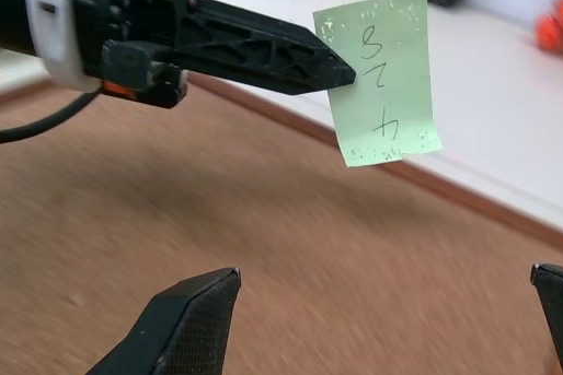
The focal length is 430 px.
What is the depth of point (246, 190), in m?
0.273
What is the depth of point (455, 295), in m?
0.237
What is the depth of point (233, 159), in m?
0.296
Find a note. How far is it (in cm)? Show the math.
Pixel: (381, 77)
Opposite edges: (368, 0), (398, 160)
Size in the image = √((398 − 368)² + (160 − 0)²) = 163 px
Real size ≈ 7.8 cm
Distance from the camera = focal length × real size / size in the image = 430 × 7.8 / 163 = 20.6 cm
